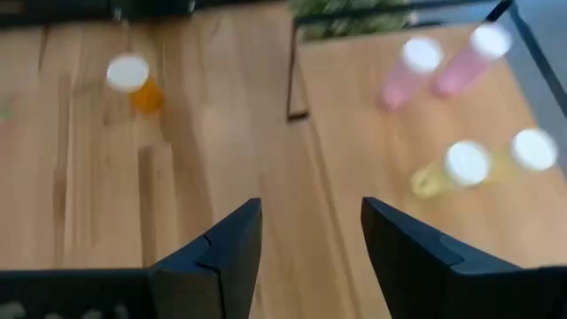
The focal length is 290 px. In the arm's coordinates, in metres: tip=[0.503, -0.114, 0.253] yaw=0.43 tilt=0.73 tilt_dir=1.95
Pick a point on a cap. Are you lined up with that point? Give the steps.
Cap: pixel (534, 146)
Where the gripper would land if lowered vertically: (289, 250)
Error right in the image ≈ 0.144 m
Error up in the image ≈ 0.048 m
Image right, in the arm's axes = (cos(yaw), sin(yaw)) = (cos(0.43), sin(0.43)) = (0.909, 0.417)
Image up, in the arm's axes = (-sin(yaw), cos(yaw)) = (-0.417, 0.909)
Move = error right × image right + error up × image up = 0.144 × (0.909, 0.417) + 0.048 × (-0.417, 0.909) = (0.111, 0.104) m
Goal = tip + move = (0.503, -0.114) + (0.111, 0.104) = (0.614, -0.010) m
Distance to move = √(0.111² + 0.104²) = 0.152 m
Lined up (within 0.02 m)? 0.152 ≥ 0.02, so no
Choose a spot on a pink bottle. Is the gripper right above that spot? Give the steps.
Pink bottle: pixel (489, 45)
Where the gripper would land if lowered vertically: (289, 250)
Error right in the image ≈ 0.133 m
Error up in the image ≈ 0.125 m
Image right, in the arm's axes = (cos(yaw), sin(yaw)) = (cos(0.43), sin(0.43)) = (0.909, 0.417)
Image up, in the arm's axes = (-sin(yaw), cos(yaw)) = (-0.417, 0.909)
Move = error right × image right + error up × image up = 0.133 × (0.909, 0.417) + 0.125 × (-0.417, 0.909) = (0.069, 0.169) m
Goal = tip + move = (0.503, -0.114) + (0.069, 0.169) = (0.572, 0.055) m
Distance to move = √(0.069² + 0.169²) = 0.183 m
Lined up (within 0.02 m)? 0.183 ≥ 0.02, so no
